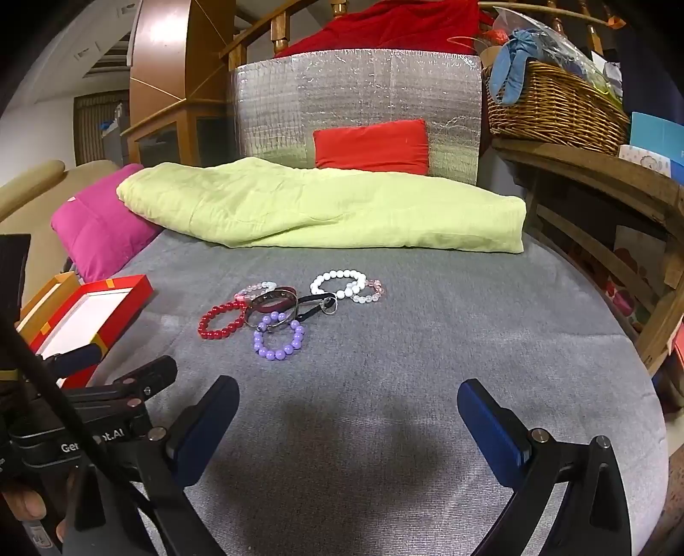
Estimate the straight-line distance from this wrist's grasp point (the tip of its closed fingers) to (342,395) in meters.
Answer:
0.081

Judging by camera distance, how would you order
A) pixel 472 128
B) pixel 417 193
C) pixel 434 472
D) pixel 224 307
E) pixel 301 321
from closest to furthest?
pixel 434 472, pixel 301 321, pixel 224 307, pixel 417 193, pixel 472 128

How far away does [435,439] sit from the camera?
163 mm

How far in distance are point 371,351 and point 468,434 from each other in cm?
11.5

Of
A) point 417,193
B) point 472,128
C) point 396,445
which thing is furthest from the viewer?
point 472,128

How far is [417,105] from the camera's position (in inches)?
28.22

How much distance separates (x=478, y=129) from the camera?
69.2 centimetres

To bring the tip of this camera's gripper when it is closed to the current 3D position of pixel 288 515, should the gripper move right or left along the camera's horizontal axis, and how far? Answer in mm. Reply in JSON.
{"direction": "left", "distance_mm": 37}

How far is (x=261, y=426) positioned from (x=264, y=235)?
350 millimetres

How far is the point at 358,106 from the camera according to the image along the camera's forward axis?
76.2cm

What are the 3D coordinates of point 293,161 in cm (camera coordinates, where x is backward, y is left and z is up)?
(-93.4, 21.2, 55.9)

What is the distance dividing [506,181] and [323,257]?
0.884 meters

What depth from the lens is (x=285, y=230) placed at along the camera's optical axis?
443mm

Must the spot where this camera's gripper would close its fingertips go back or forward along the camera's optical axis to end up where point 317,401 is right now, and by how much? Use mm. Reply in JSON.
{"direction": "forward", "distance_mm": 67}

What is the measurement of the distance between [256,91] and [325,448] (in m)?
1.165

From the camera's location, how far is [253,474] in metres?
0.143

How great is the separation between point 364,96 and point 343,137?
0.191 meters

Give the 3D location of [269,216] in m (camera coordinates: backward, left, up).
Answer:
(-0.437, 0.137, 0.152)

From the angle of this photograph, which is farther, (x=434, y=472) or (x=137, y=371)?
(x=434, y=472)

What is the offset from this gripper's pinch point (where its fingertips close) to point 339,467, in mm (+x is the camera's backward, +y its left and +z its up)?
(-21, 6, -74)

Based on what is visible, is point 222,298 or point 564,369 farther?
point 222,298

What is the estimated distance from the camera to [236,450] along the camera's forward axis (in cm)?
15.8

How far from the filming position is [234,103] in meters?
0.788

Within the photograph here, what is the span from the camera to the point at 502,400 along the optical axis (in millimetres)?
184

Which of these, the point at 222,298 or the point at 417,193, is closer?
the point at 222,298

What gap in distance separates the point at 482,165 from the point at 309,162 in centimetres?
67.7

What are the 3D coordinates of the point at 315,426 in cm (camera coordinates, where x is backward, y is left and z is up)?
(-17.7, 2.3, -9.2)
